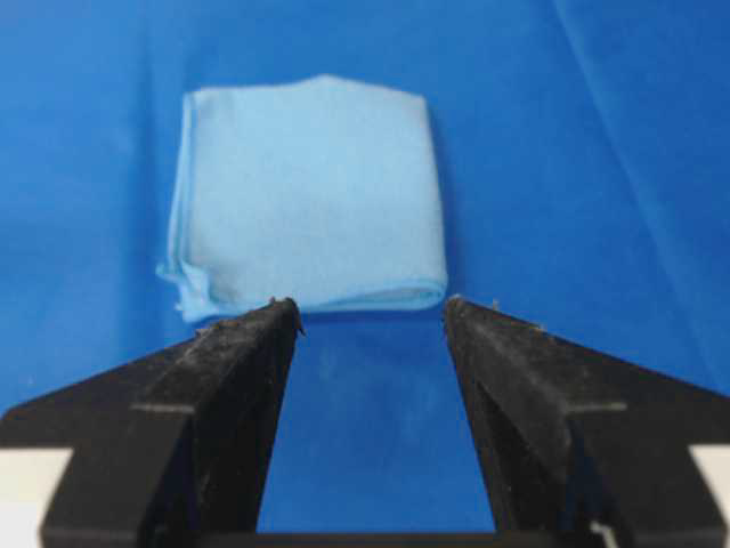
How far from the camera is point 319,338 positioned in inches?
14.94

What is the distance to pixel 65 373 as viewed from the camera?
0.365 m

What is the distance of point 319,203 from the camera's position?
16.09 inches

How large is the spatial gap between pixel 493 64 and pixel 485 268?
16.2 centimetres

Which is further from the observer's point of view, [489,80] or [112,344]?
[489,80]

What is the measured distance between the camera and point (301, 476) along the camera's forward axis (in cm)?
34.1

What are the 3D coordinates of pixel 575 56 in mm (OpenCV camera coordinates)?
(143, -151, 491)

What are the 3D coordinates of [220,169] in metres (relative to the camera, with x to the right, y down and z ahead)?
(-0.080, -0.066, 0.422)

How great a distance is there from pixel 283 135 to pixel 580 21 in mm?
231

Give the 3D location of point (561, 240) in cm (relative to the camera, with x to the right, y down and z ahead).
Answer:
(11.1, -2.5, 41.1)

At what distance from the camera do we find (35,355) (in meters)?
0.370

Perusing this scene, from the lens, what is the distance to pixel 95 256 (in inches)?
15.83

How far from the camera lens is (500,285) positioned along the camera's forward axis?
395 millimetres

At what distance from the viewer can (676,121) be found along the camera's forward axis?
460mm

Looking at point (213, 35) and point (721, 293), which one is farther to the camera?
point (213, 35)

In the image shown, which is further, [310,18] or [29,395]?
[310,18]

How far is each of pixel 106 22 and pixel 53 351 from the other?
253 millimetres

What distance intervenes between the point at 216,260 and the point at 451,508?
6.77 inches

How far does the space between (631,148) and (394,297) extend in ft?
0.597

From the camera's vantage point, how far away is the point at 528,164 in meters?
0.440

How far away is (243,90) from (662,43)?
0.927 ft
